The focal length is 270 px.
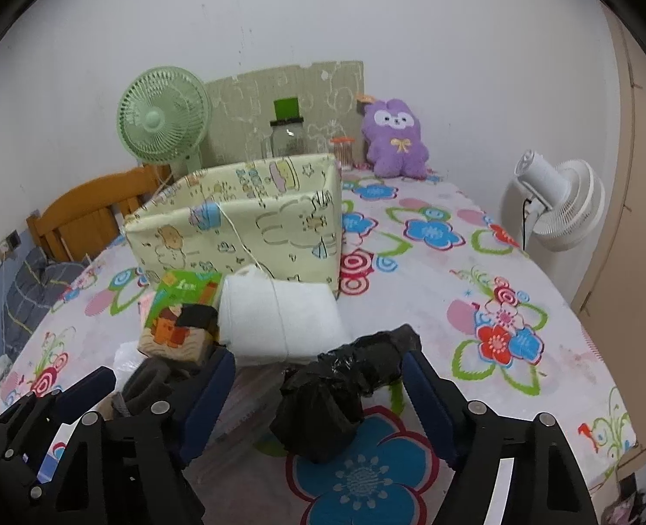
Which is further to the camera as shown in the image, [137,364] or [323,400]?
[137,364]

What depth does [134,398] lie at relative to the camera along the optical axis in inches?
4.30

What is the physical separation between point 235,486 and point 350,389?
0.089 m

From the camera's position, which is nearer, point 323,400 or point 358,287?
point 323,400

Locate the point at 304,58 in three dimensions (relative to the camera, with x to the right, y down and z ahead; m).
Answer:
(-0.041, -0.498, 0.506)

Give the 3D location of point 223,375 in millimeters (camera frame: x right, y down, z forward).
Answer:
(-40, 45, 95)

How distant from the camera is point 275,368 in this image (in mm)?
149

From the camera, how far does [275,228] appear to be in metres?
0.190

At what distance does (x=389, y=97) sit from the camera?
1.827ft

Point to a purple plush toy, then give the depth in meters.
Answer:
(394, 137), 0.501 meters

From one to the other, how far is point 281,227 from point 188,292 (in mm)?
81

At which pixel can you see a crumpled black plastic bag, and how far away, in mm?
(342, 398), 114 mm

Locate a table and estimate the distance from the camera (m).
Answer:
(515, 289), 0.216 m

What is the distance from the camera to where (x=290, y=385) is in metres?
0.117

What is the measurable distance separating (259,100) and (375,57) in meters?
0.306

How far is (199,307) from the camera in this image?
0.538 ft

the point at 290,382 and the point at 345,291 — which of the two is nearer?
the point at 290,382

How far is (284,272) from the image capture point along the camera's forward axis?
212 mm

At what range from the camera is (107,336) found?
0.206 meters

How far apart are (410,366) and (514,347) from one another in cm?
13.3
